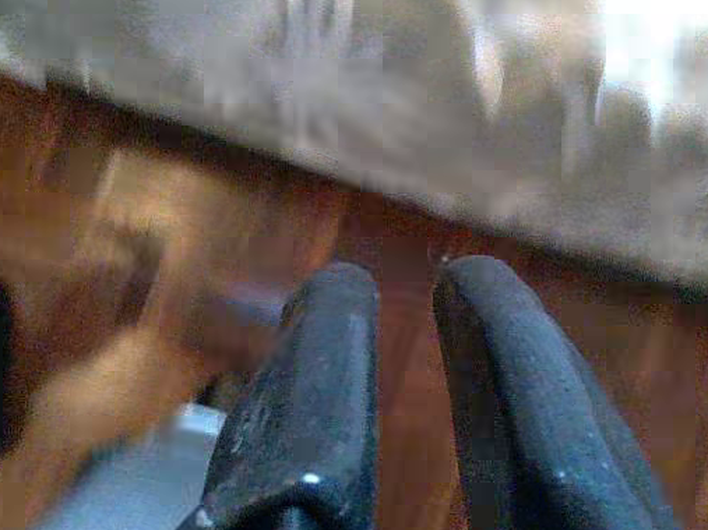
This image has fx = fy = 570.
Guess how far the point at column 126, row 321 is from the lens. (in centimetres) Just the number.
65.2

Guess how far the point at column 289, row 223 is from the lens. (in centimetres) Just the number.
65.3

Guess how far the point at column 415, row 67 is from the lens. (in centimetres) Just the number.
29.6

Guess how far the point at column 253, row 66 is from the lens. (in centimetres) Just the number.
34.6

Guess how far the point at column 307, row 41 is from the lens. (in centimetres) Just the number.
30.1

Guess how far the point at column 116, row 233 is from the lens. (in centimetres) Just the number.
64.6

